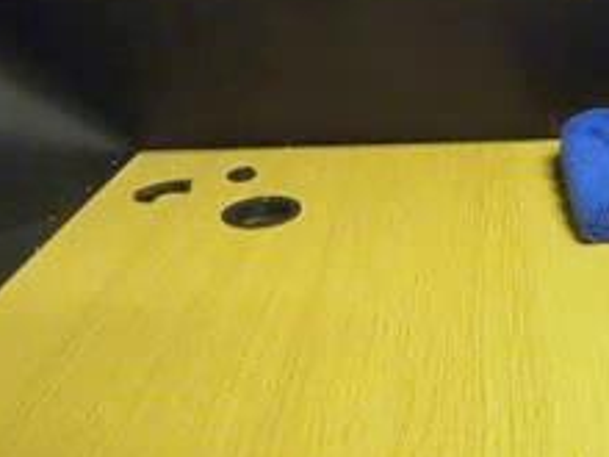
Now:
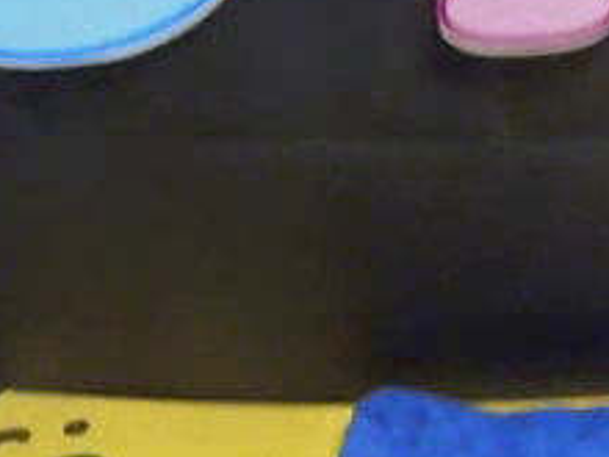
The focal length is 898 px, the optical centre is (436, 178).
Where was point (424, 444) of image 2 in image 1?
out of view
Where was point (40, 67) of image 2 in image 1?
out of view
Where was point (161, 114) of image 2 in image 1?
out of view
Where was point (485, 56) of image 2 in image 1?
out of view
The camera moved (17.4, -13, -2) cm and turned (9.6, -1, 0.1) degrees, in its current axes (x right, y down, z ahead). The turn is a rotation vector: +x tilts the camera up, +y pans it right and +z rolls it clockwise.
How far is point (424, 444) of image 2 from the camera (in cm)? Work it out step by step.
In image 1: out of view, so can't triangulate
Estimated depth ≈ 63.8 cm
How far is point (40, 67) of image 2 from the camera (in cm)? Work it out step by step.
In image 1: out of view, so can't triangulate
Estimated depth ≈ 56.7 cm
